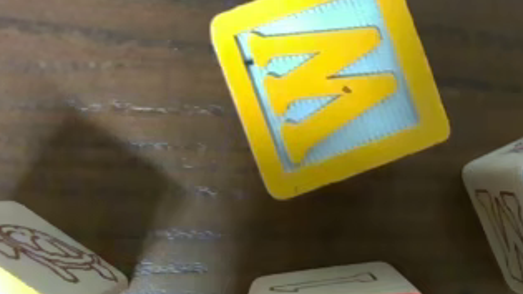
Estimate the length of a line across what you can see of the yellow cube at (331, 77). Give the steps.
Actual span ≈ 2.9 cm
Endpoints: (239, 111), (420, 46)
Apparent span = √((420 − 239)² + (111 − 46)²) = 192 px
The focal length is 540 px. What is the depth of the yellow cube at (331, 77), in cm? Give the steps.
Depth = focal length × actual span / apparent span = 540 × 2.9 / 192 = 8.2 cm
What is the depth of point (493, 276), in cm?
11.6
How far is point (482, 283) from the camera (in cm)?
11.6
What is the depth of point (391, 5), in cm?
8.2
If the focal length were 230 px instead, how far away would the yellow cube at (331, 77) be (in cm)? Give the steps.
Depth = focal length × actual span / apparent span = 230 × 2.9 / 192 = 3.5 cm
